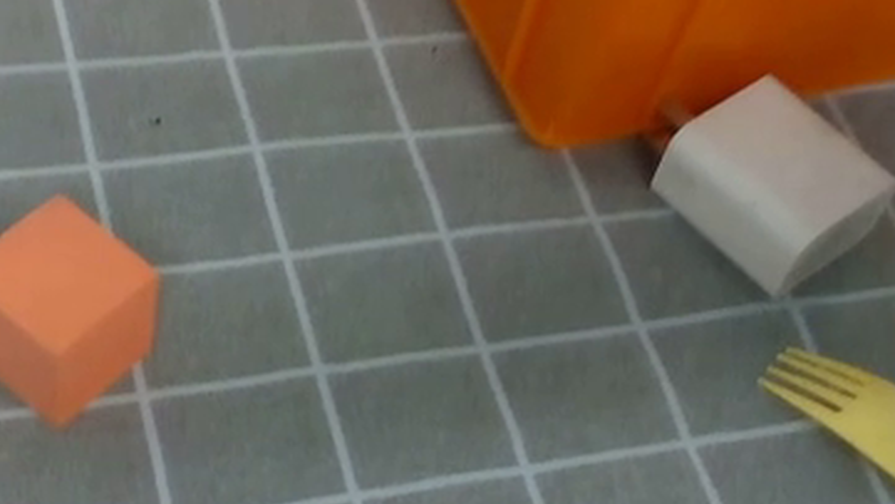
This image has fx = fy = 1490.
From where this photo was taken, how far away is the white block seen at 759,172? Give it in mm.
about 445 millimeters
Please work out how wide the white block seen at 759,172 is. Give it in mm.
about 61 millimeters
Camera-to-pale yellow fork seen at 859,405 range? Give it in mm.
about 438 millimeters
